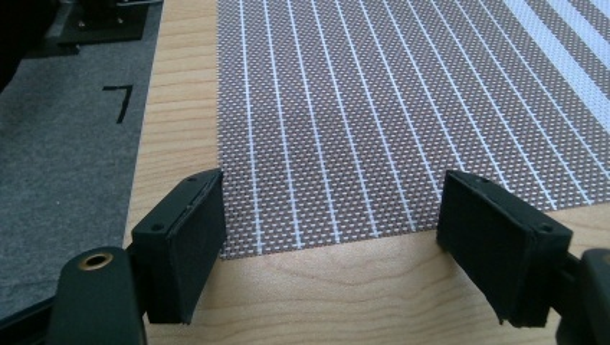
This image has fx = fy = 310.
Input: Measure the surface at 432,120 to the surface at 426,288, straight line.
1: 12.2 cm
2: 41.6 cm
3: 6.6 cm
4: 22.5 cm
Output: 3: 6.6 cm
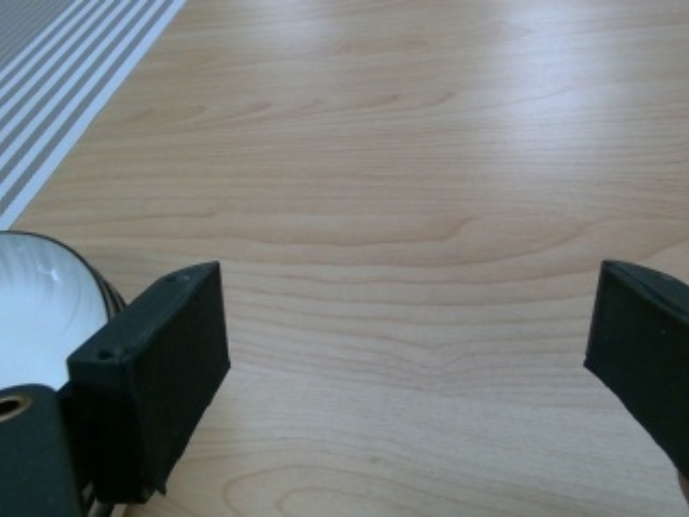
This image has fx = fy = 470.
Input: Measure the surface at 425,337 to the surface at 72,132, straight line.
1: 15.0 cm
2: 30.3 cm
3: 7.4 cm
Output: 2: 30.3 cm
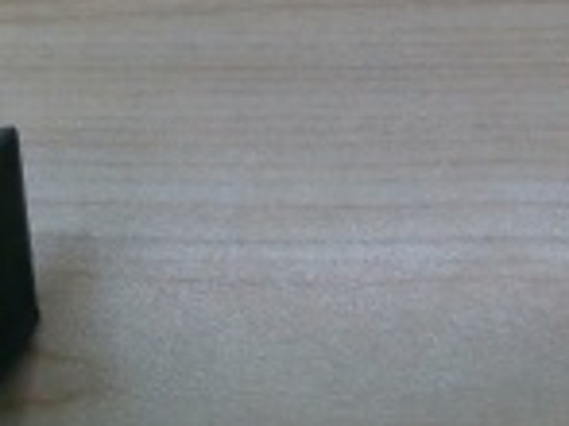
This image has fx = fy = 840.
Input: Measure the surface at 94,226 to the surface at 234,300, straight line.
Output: 2.0 cm
